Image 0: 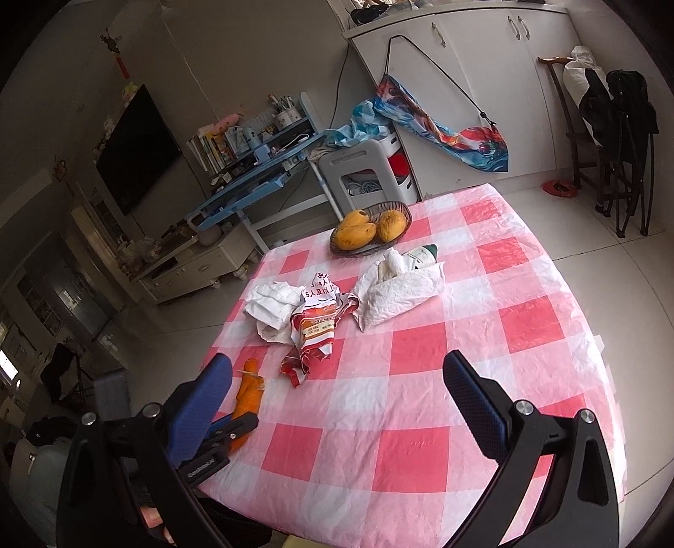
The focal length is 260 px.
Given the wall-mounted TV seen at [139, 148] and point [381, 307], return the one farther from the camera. It's the wall-mounted TV seen at [139, 148].
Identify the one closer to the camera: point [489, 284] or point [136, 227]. point [489, 284]
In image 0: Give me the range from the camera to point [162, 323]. 1838 mm or so.
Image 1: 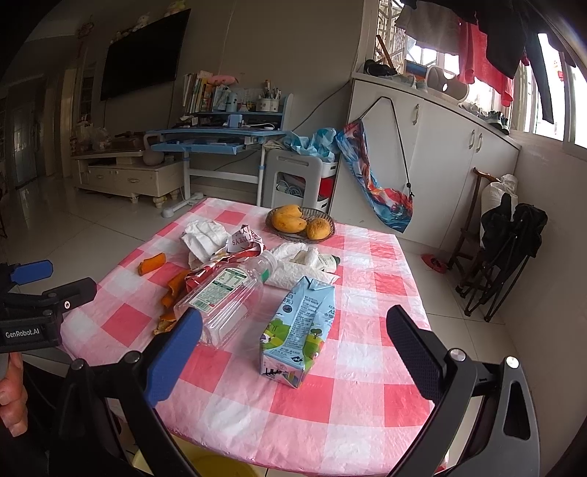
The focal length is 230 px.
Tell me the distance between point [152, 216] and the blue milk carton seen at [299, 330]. Best guess: 1461 mm.
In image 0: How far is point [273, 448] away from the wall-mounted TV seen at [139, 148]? I'd say 2249 mm.
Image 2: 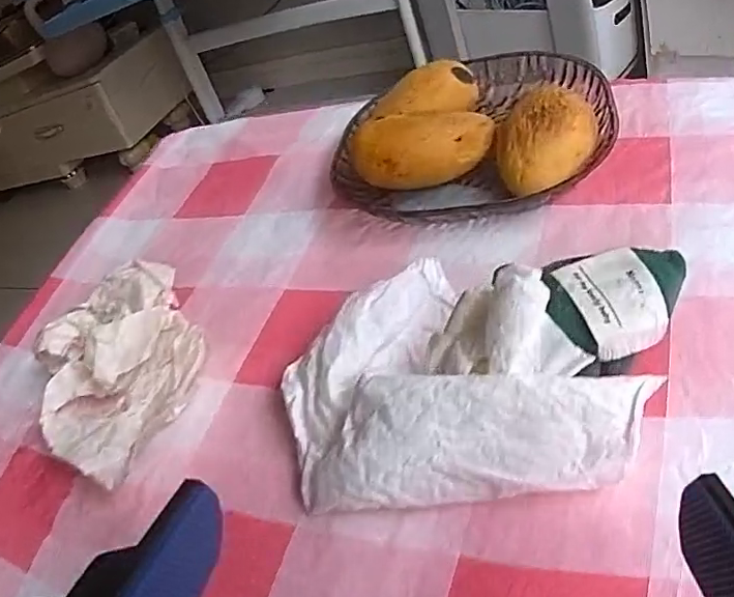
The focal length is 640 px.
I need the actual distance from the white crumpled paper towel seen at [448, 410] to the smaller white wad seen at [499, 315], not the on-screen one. They're about 30 mm apart.
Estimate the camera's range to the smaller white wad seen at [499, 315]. 176 mm or so.
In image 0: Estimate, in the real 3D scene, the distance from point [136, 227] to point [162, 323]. 1096 mm or so.
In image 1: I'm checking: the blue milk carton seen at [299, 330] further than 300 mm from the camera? No
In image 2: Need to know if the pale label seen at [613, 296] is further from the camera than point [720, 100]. No
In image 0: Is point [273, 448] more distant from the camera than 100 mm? Yes
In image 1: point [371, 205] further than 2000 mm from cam No
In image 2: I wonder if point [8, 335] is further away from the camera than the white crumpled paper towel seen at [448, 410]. Yes
